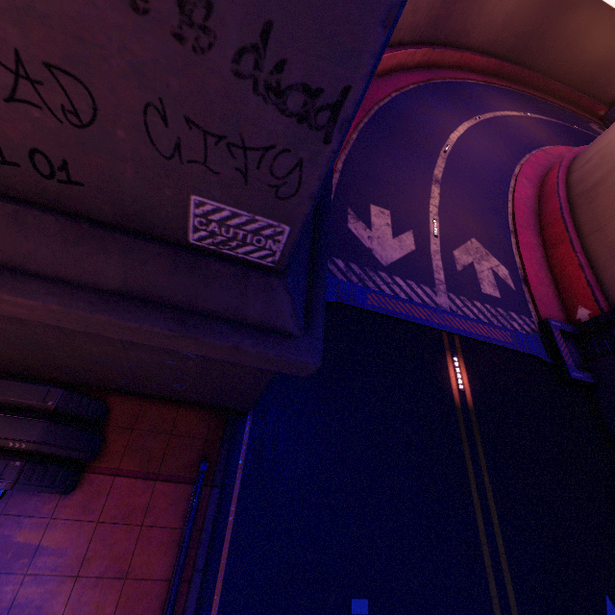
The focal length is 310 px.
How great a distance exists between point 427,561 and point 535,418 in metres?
6.02

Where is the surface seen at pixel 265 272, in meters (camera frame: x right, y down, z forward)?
(-0.46, -0.39, 3.40)

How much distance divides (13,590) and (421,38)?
3371 centimetres

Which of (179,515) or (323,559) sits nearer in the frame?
(179,515)

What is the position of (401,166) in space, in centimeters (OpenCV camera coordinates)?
(476, -715, 1562)

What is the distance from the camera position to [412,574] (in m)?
6.50

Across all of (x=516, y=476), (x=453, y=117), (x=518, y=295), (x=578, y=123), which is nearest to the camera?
(x=516, y=476)

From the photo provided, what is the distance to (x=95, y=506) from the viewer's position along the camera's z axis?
5281mm

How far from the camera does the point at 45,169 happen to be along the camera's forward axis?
254 centimetres

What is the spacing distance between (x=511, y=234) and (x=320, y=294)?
15.9 meters

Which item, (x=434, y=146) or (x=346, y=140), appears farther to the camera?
(x=434, y=146)

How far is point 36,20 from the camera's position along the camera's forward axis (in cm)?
174

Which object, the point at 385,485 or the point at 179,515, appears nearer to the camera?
the point at 179,515

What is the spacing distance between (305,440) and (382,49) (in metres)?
7.12

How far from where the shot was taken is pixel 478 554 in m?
7.14

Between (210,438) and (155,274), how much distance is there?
4.44m

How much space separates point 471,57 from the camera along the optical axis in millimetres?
28703

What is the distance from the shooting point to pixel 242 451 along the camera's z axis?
6637 mm

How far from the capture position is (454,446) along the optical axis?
8.39 m

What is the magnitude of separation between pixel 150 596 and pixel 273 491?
2478mm

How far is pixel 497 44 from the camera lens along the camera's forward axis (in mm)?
29797

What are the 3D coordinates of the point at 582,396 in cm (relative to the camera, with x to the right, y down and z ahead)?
(1001, 323, 1118)

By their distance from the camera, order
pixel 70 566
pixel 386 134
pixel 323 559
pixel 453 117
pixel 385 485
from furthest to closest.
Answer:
pixel 453 117 → pixel 386 134 → pixel 385 485 → pixel 323 559 → pixel 70 566
